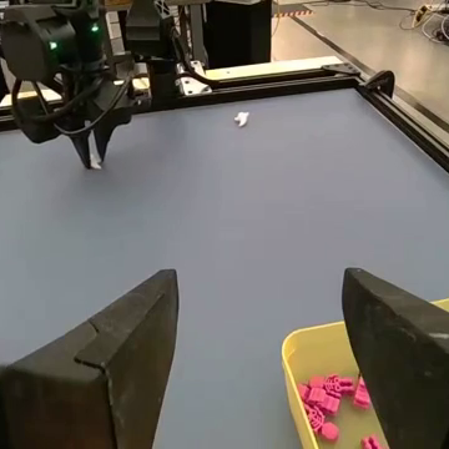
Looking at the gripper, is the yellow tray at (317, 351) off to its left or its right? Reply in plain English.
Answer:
Going by the photo, right.
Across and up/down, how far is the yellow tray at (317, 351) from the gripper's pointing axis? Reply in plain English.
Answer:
Move 60 millimeters right and 141 millimeters down.
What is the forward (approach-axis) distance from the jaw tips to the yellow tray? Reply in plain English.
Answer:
About 154 millimeters.
